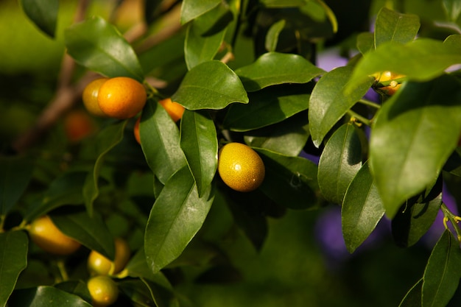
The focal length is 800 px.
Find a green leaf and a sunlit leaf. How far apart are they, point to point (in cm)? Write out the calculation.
Green leaf: at (174, 219), depth ≈ 43.0 cm
Sunlit leaf: at (102, 48), depth ≈ 48.3 cm
Gap in the image plane ≈ 11.0 cm
Depth gap = 48.3 - 43.0 = 5.3 cm
Distance = √(gap in the image plane² + depth gap²) = √(11.0² + 5.3²) = 12.2 cm
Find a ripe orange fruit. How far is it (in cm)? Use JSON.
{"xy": [51, 237], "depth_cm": 48.6}
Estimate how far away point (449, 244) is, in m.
0.428
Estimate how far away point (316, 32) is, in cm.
56.1
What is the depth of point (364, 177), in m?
0.418
